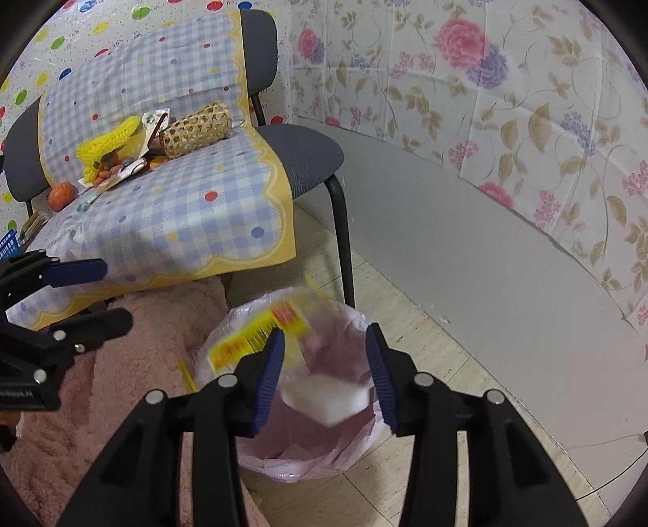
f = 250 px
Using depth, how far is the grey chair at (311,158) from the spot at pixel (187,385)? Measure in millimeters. Looks like 318 mm.
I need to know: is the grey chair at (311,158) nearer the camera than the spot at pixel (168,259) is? Nope
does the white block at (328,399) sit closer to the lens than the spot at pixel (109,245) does Nope
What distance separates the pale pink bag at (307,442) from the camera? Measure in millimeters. Depth: 318 mm.
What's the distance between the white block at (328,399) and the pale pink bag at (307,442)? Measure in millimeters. ~81 mm
